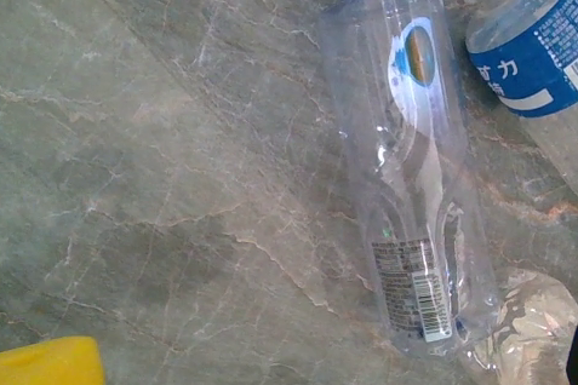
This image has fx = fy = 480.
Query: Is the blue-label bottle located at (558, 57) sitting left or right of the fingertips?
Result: right
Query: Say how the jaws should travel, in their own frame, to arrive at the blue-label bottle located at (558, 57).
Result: right 10.2 centimetres, up 2.5 centimetres and forward 15.2 centimetres
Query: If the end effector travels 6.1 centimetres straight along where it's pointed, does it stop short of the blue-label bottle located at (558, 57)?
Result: yes
